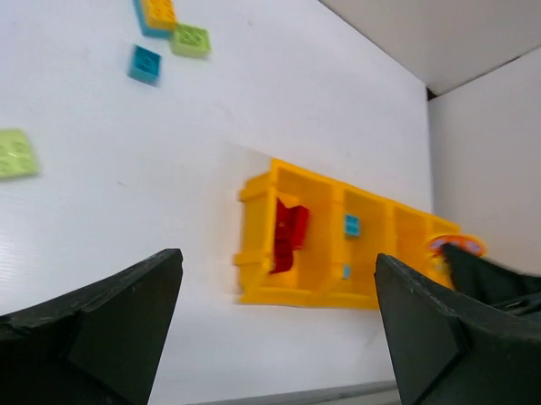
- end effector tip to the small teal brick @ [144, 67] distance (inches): 15
